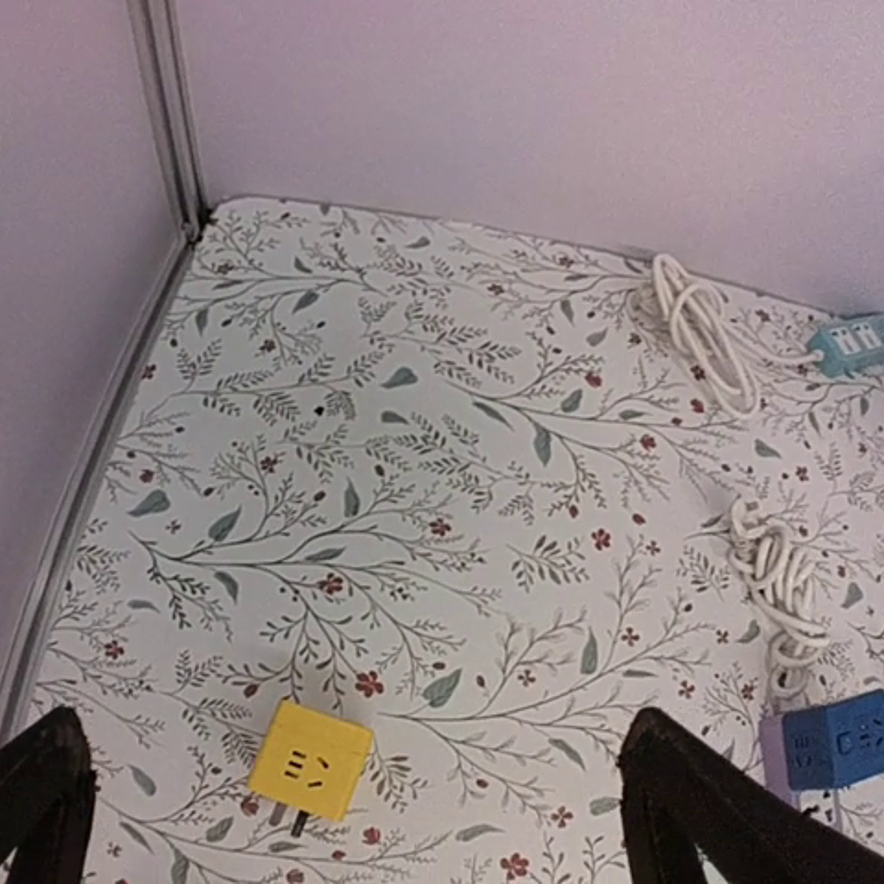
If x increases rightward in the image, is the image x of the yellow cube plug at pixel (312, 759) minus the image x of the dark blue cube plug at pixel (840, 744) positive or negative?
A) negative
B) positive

A)

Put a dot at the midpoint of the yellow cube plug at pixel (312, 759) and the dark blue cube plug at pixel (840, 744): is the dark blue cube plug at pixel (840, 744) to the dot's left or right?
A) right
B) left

A)

